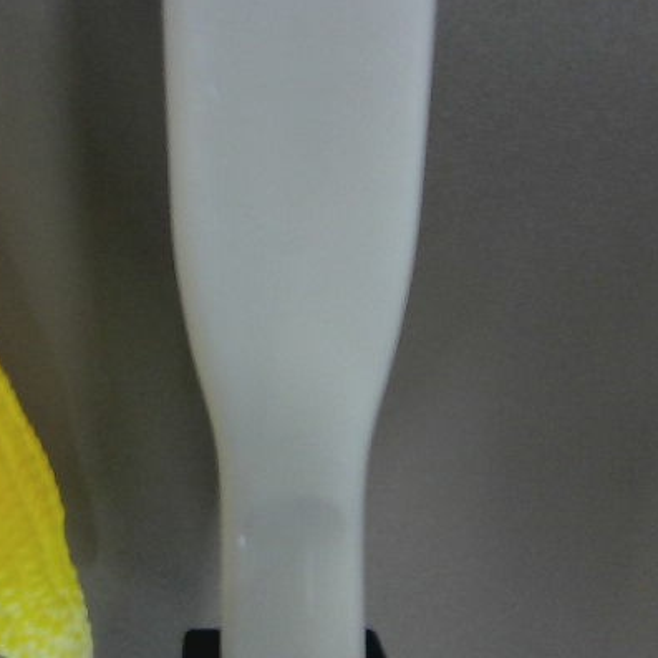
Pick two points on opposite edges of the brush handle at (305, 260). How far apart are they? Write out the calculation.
Physical span ≈ 4.0 cm
Edge pixels: (178, 260), (411, 260)
Apparent span = 411 - 178 = 233 px
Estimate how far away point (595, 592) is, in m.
0.196
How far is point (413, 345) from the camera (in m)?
0.182
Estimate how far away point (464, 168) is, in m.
0.173
